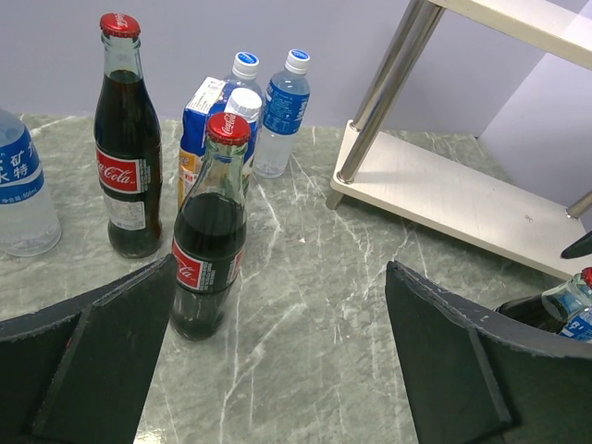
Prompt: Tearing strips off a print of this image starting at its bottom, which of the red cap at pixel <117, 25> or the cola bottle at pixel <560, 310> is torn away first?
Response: the cola bottle

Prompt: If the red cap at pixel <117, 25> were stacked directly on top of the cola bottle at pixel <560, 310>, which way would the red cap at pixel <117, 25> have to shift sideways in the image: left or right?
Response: right

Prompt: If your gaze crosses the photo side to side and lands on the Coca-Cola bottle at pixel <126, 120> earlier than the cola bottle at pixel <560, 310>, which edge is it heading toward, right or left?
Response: right

